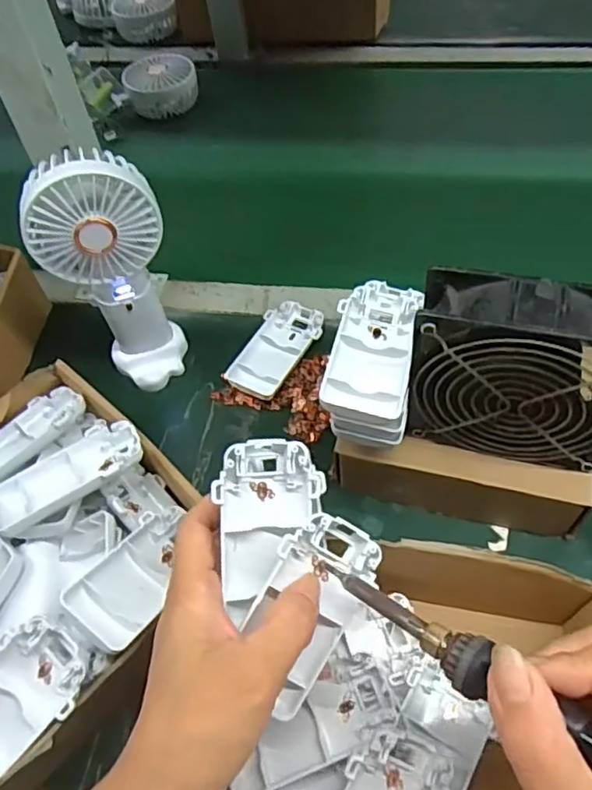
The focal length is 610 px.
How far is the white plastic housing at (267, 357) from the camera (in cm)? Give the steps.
Endpoints: (306, 307), (245, 393)
Actual size ≈ 8.8 cm
Size in the image = √((306 - 245)² + (393 - 307)²) = 105 px
Depth = focal length × actual size / size in the image = 610 × 8.8 / 105 = 51.1 cm
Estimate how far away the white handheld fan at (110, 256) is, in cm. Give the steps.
Endpoints: (31, 170), (184, 369)
Actual size ≈ 18.5 cm
Size in the image = √((184 - 31)² + (369 - 170)²) = 251 px
Depth = focal length × actual size / size in the image = 610 × 18.5 / 251 = 45.0 cm
